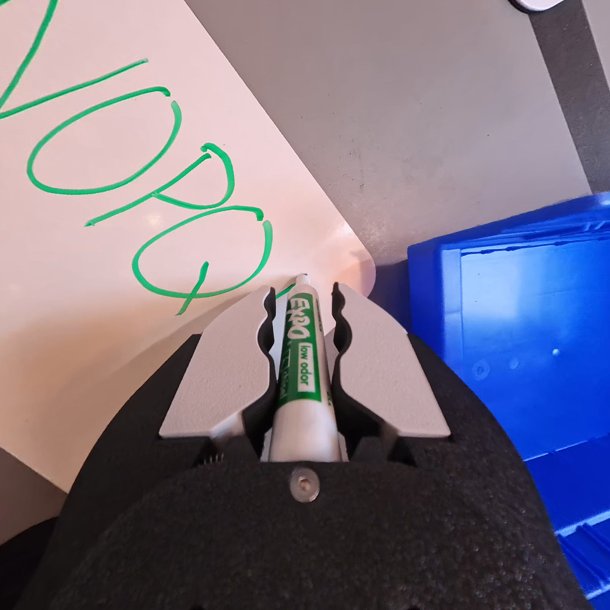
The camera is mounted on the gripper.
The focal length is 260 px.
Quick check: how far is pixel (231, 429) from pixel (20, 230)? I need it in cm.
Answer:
15.8
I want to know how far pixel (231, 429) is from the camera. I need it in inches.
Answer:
2.6
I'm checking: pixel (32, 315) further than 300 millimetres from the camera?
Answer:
no
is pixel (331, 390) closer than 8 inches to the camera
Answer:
yes
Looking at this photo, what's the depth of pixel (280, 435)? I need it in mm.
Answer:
65
